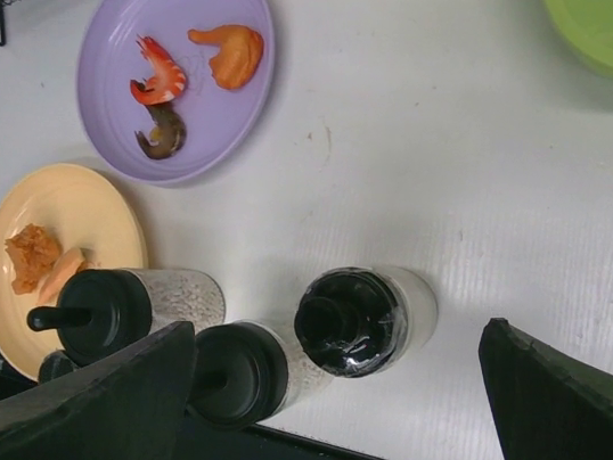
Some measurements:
The side offset from the fingertips to the purple plate near (218,112) works out to 10.1 centimeters left.
In the pointing direction, the distance still to close between the jaws and the purple plate near (218,112) is 28.1 centimeters.
